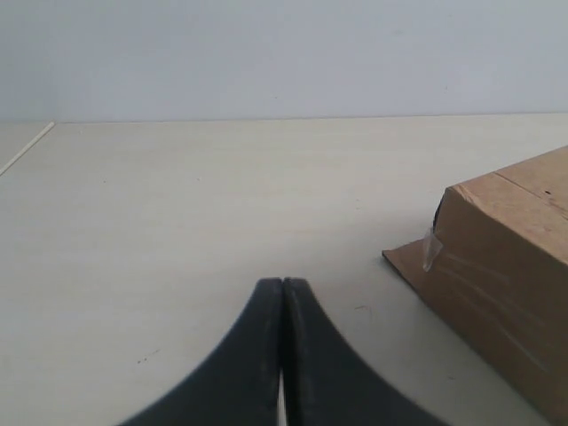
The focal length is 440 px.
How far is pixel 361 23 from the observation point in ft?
1.993

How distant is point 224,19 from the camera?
60.7cm

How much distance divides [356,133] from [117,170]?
13.25 inches

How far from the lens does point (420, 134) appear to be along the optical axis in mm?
632

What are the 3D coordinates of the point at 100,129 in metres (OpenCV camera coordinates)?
(-0.284, -0.100, 0.688)

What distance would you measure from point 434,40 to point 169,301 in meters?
0.502

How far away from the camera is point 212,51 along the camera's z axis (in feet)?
2.086

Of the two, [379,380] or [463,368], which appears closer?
[379,380]

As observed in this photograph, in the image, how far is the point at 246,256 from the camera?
0.420 meters

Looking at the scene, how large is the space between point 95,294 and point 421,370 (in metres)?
0.274

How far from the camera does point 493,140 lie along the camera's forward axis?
1.985 feet

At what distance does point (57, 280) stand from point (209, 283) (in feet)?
0.457

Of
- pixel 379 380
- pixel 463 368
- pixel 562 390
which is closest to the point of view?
pixel 379 380

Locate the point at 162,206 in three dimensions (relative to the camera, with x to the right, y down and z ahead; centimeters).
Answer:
(-13.6, 1.5, 49.9)

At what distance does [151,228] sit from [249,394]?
0.420 m

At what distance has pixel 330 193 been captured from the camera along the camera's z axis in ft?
1.672

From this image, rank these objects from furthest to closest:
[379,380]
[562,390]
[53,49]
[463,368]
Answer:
[53,49]
[463,368]
[562,390]
[379,380]

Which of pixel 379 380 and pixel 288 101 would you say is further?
pixel 288 101

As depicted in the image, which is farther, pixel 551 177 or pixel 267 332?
pixel 551 177

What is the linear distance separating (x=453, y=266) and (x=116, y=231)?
33.1cm

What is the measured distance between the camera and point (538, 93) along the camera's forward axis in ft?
2.185

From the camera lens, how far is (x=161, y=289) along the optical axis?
38.6cm

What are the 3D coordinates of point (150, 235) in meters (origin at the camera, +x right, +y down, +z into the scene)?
(-0.136, 0.044, 0.453)
